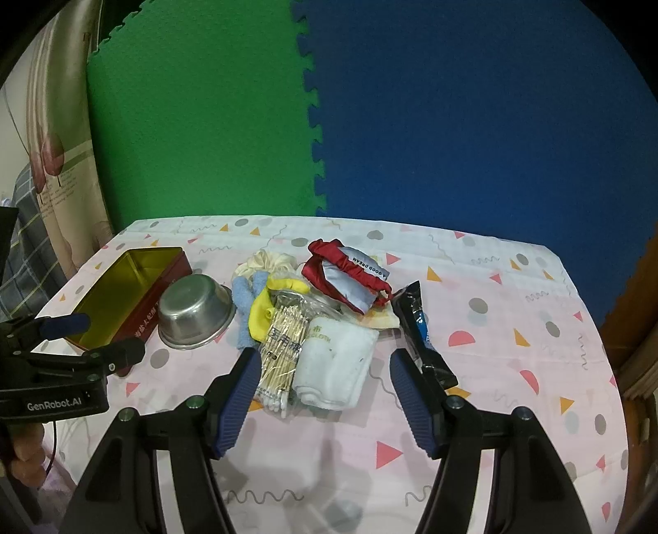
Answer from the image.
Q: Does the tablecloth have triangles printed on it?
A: Yes, the tablecloth has triangles printed on it.
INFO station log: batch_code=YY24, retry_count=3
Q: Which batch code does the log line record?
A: The log line records batch code YY24.
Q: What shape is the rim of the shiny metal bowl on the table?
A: Round
Q: Is it the surface at [202, 311] or the white cloth roll at [337, 366] that's farther from the camera?
A: surface at [202, 311]
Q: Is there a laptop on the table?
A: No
Q: The surface at [321, 112] closer than the surface at [167, 376]? True or false?
A: False.
Q: How far from the camera would you say the surface at [285, 405] is (mm)?
A: 213
